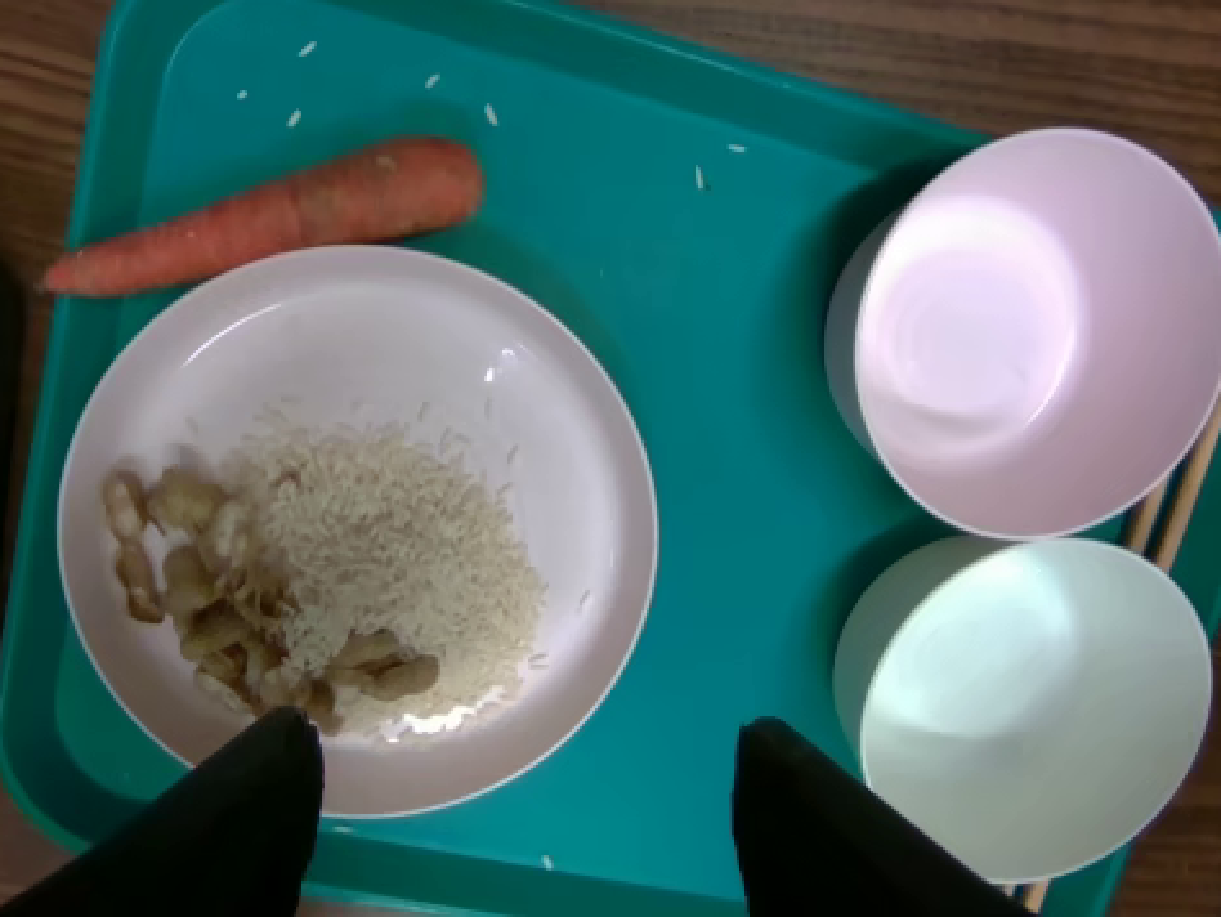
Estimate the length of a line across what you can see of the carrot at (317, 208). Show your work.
Real size ~ 12.6 cm
Edges: (45, 276), (478, 168)
Size in the image = sqrt((478 - 45)**2 + (276 - 168)**2) = 446 px
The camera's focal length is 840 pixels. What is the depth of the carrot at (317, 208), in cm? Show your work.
Distance from the camera = focal length * real size / size in the image = 840 * 12.6 / 446 = 23.7 cm
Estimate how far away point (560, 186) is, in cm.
26.8
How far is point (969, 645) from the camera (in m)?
0.31
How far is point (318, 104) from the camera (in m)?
0.26
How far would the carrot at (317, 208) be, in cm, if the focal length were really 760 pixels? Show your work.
Distance from the camera = focal length * real size / size in the image = 760 * 12.6 / 446 = 21.5 cm
